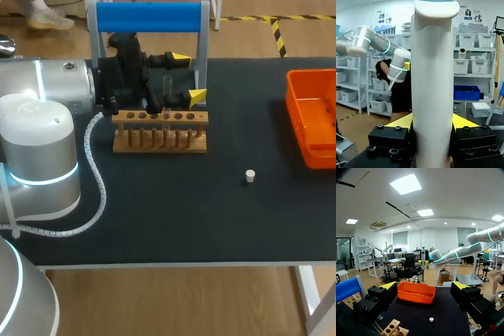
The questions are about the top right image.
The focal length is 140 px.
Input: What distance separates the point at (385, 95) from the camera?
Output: 287.4 centimetres
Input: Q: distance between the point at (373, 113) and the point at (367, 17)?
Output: 234.2 centimetres
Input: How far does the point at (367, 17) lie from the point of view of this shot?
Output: 310.7 centimetres
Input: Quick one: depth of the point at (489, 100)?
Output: 205.7 centimetres
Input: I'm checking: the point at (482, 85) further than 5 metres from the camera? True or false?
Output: false
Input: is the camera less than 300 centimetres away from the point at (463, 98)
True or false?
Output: true
